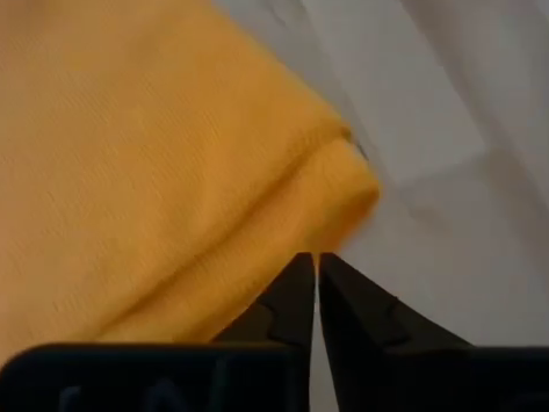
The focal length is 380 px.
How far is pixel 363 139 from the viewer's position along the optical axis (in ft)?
0.482

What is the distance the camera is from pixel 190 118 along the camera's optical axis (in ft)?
0.452

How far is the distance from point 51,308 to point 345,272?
93 millimetres

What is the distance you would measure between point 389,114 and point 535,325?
0.091 m

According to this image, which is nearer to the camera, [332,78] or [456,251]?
[456,251]

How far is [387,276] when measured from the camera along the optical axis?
0.129 m

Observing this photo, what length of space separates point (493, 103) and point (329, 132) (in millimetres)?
73

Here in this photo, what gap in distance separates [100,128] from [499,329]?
0.155 m

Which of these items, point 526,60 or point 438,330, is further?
point 526,60

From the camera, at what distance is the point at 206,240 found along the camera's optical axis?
11.9cm

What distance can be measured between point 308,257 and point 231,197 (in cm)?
3.5

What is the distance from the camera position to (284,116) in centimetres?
13.1

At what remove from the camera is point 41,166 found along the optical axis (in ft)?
0.449

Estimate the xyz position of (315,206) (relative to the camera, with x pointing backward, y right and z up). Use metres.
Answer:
(-0.119, 0.013, 0.000)

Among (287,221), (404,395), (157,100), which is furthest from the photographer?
(157,100)

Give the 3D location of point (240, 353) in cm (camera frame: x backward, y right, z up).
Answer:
(-3.5, -0.3, -1.4)

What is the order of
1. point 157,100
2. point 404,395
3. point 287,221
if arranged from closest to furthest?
1. point 404,395
2. point 287,221
3. point 157,100

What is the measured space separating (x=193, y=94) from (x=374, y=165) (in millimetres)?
73

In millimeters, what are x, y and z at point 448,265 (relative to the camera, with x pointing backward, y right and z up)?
(-128, 60, -21)

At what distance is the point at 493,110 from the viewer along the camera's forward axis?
0.144m

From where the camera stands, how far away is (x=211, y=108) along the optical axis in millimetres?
138

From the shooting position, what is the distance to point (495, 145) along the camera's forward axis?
0.139 metres

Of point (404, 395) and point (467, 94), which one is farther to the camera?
point (467, 94)
